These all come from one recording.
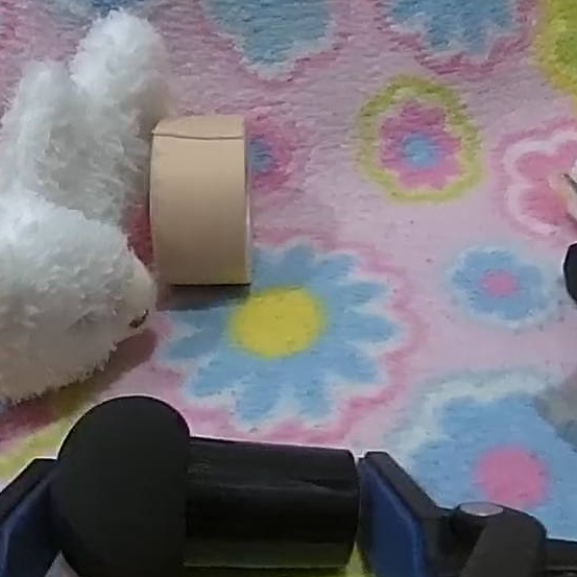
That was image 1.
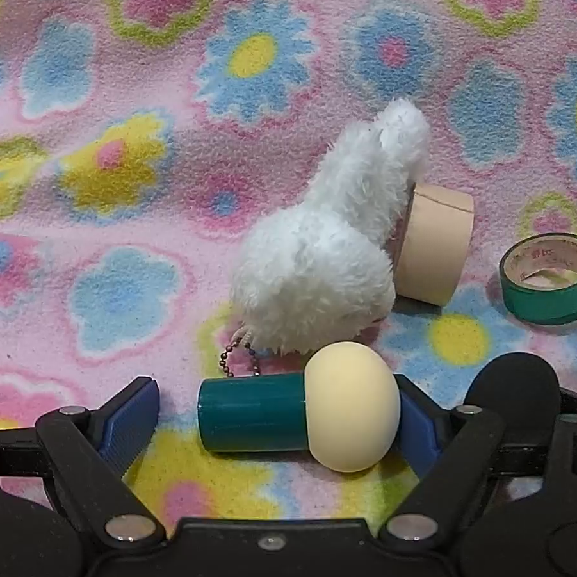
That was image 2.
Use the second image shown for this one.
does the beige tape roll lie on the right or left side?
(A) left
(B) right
(B)
